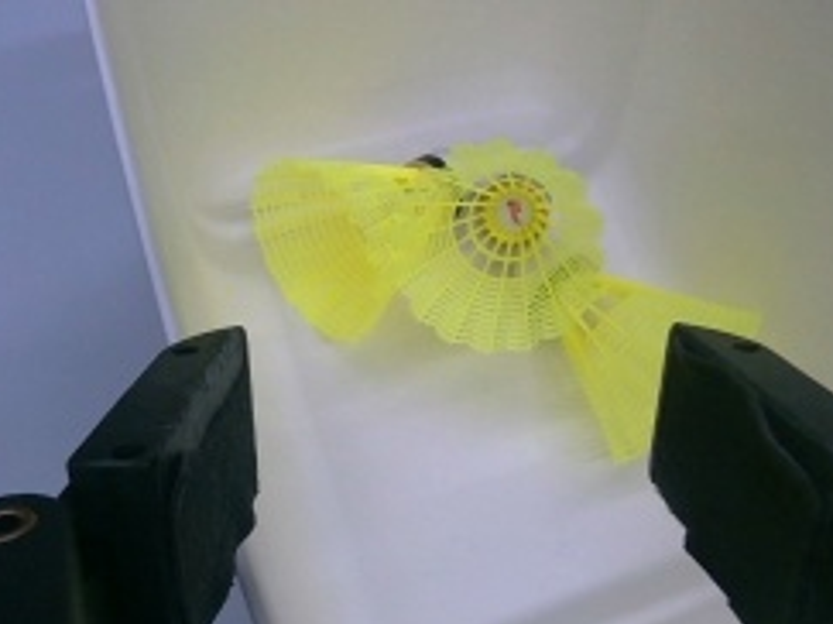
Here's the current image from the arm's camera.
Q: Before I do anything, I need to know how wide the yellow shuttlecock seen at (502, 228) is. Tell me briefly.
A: Somewhere near 6.4 cm.
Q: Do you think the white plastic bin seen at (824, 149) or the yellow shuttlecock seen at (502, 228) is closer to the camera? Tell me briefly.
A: The white plastic bin, by the look of it.
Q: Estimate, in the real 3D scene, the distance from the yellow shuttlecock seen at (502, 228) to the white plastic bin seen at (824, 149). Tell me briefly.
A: Just about 10.4 cm.
